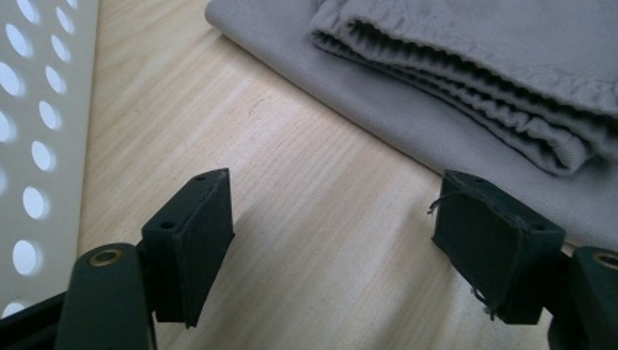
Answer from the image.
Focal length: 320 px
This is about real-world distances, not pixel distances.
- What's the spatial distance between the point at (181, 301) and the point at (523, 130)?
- 11.2 cm
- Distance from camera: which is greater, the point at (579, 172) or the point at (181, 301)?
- the point at (579, 172)
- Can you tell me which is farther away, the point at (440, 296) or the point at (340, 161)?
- the point at (340, 161)
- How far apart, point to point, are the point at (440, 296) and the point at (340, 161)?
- 5.5 cm
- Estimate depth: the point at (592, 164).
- 10.7 cm
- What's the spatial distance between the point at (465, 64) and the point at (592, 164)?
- 5.5 cm
